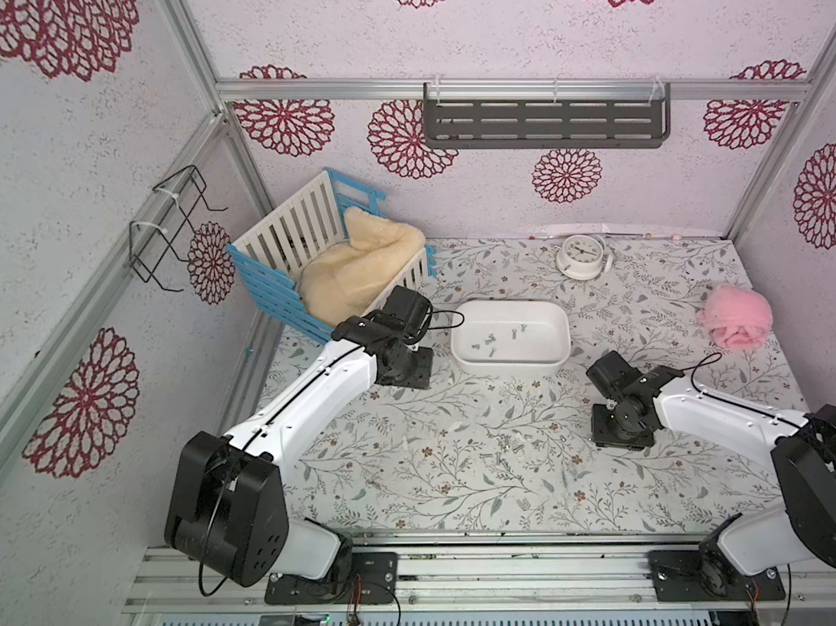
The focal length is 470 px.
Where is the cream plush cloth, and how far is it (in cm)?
(377, 247), 111.7 cm
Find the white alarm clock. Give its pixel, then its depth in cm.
(582, 256), 115.1 cm
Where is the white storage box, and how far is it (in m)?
(493, 332), 1.053 m
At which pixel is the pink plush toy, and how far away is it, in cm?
(737, 319), 96.8 cm
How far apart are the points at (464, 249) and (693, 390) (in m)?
0.740
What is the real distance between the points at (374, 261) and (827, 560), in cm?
90.1
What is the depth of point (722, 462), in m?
0.879
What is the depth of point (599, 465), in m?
0.874
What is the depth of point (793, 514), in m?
0.476
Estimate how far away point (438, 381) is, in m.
0.985
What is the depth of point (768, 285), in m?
1.138
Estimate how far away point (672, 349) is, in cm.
103.2
